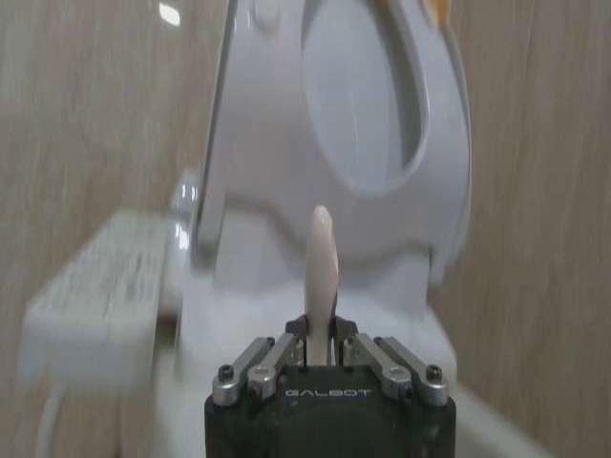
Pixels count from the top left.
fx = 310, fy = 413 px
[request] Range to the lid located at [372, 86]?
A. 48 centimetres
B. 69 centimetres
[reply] A. 48 centimetres
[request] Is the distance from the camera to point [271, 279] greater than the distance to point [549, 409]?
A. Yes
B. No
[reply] B. No
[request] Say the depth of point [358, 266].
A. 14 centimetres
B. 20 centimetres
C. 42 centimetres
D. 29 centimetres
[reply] C. 42 centimetres
